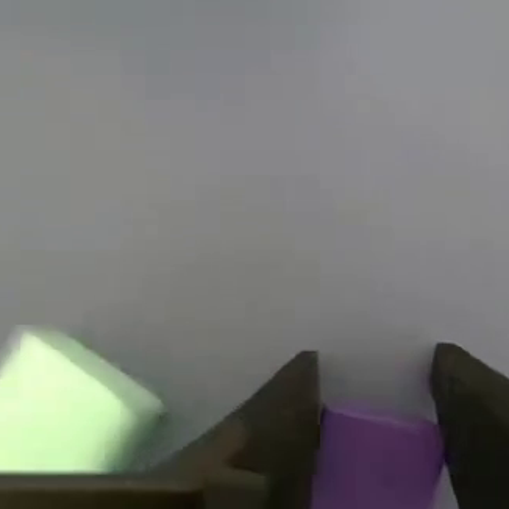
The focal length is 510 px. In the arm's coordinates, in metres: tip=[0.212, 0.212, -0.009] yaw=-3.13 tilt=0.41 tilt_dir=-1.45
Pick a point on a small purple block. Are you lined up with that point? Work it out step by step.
Small purple block: pixel (370, 467)
Going straight down, the gripper lands at: (369, 368)
Error right in the picture ~ 0.000 m
Error up in the picture ~ -0.018 m
Picture right, in the arm's axes = (cos(yaw), sin(yaw)) = (cos(-3.13), sin(-3.13)) = (-1.000, -0.012)
Picture up, in the arm's axes = (-sin(yaw), cos(yaw)) = (0.012, -1.000)
Move = error right * picture right + error up * picture up = 0.000 * (-1.000, -0.012) + (-0.018) * (0.012, -1.000) = (0.000, 0.018) m
Target = tip + move = (0.212, 0.212) + (0.000, 0.018) = (0.212, 0.230) m
Length of the move = sqrt(0.000**2 + 0.018**2) = 0.018 m
Lined up (within 0.02 m)? 0.018 < 0.02, so yes
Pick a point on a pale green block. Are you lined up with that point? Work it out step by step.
Pale green block: pixel (47, 420)
Going straight down, the gripper lands at: (369, 368)
Error right in the picture ~ -0.063 m
Error up in the picture ~ -0.008 m
Picture right, in the arm's axes = (cos(yaw), sin(yaw)) = (cos(-3.13), sin(-3.13)) = (-1.000, -0.012)
Picture up, in the arm's axes = (-sin(yaw), cos(yaw)) = (0.012, -1.000)
Move = error right * picture right + error up * picture up = -0.063 * (-1.000, -0.012) + (-0.008) * (0.012, -1.000) = (0.063, 0.009) m
Target = tip + move = (0.212, 0.212) + (0.063, 0.009) = (0.275, 0.221) m
Length of the move = sqrt(0.063**2 + 0.009**2) = 0.064 m
Lined up (within 0.02 m)? 0.064 >= 0.02, so no
